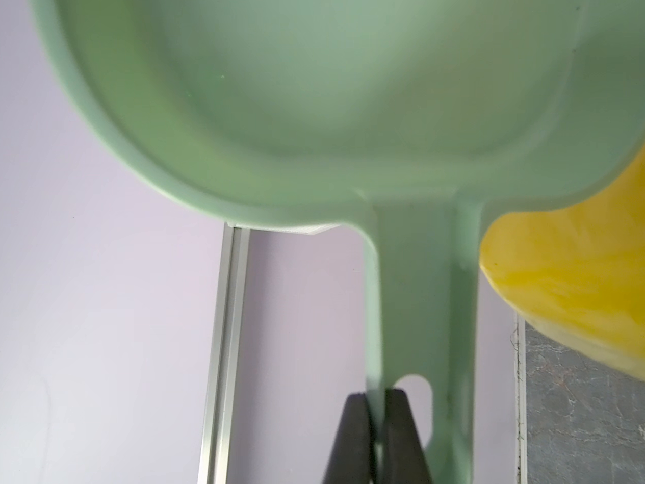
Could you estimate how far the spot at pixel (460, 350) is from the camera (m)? 0.087
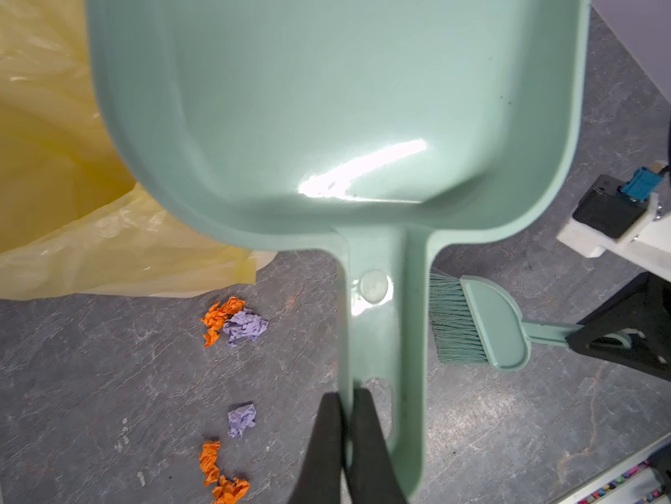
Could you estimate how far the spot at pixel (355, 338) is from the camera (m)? 0.090
